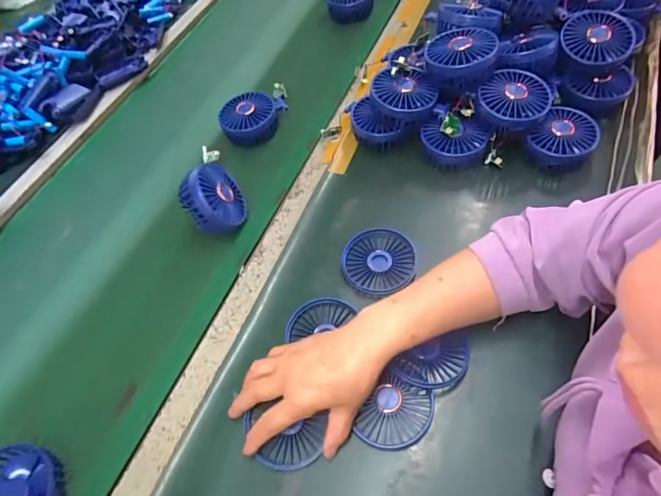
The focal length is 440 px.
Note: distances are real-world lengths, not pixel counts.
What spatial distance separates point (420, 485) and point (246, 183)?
1.515 feet

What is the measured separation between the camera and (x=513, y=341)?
444 mm

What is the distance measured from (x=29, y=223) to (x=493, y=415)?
691 mm

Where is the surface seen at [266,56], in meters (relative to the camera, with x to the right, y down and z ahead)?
(-0.159, -0.474, 1.087)

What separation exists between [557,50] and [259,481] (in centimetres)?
62.0

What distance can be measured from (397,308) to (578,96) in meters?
0.418

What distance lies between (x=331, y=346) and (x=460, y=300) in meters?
0.128

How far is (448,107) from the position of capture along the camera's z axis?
582mm

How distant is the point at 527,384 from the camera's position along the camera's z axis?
0.429 meters

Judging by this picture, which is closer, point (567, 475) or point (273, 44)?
point (567, 475)

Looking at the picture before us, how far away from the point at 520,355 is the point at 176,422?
354 mm

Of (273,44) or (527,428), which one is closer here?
(527,428)

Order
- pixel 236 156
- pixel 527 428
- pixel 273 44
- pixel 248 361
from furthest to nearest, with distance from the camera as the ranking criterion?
pixel 273 44 → pixel 236 156 → pixel 248 361 → pixel 527 428

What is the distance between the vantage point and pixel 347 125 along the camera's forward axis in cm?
65.8

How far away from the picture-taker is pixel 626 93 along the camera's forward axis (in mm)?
577

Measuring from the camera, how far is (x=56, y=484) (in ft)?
1.418

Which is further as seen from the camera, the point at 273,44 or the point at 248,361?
the point at 273,44

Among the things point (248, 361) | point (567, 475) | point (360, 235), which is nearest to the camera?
point (567, 475)

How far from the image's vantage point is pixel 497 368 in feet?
1.444

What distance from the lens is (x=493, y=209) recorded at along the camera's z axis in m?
0.557

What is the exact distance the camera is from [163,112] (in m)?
0.898

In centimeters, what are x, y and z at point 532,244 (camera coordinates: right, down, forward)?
(18.9, -0.3, 40.9)

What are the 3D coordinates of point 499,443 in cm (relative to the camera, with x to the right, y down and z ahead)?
(15.9, 18.3, 41.6)
